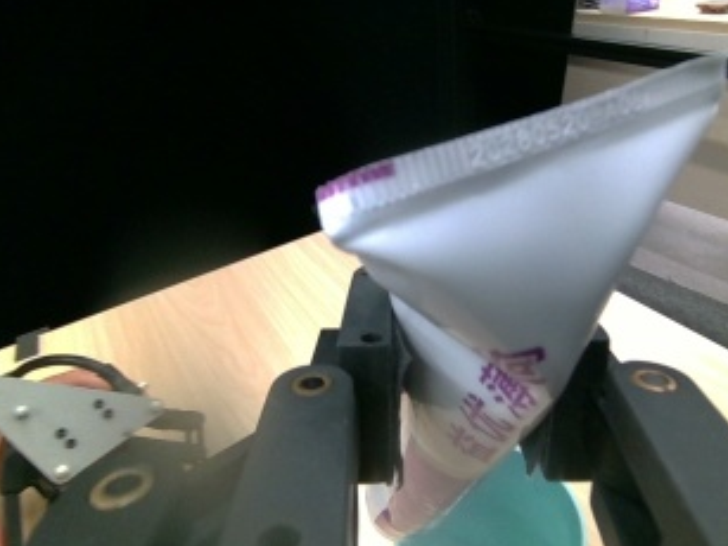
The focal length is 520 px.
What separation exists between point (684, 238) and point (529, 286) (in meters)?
1.98

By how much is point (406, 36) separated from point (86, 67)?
57.4 centimetres

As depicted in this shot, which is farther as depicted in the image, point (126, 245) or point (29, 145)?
point (126, 245)

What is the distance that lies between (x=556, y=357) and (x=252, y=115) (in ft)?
3.05

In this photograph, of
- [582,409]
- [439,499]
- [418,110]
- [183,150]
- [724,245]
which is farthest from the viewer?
[724,245]

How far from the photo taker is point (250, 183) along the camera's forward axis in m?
0.98

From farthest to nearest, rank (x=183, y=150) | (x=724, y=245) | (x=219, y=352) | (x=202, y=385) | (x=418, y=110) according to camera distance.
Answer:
1. (x=724, y=245)
2. (x=418, y=110)
3. (x=183, y=150)
4. (x=219, y=352)
5. (x=202, y=385)

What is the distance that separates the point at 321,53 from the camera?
0.94 meters

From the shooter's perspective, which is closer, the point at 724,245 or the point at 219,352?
the point at 219,352

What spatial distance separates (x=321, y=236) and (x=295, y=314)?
16.4cm

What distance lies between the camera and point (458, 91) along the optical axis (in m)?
1.14

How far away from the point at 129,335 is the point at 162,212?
404 millimetres

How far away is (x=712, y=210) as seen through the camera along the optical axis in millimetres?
1408

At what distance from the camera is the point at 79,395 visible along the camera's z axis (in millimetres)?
282

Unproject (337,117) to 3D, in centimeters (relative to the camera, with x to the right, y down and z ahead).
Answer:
(-4.9, -30.6, 101.7)

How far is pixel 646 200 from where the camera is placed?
0.190ft

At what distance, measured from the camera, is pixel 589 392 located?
77 mm

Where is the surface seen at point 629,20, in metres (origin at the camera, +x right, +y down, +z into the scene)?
(0.697, -0.664, 1.289)

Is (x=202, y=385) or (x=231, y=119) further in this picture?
(x=231, y=119)

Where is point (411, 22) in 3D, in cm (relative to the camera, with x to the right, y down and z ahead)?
(9.5, -49.7, 101.2)

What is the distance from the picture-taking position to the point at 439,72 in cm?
109.7

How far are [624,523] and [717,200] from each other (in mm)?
1657

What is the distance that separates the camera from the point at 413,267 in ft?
0.20
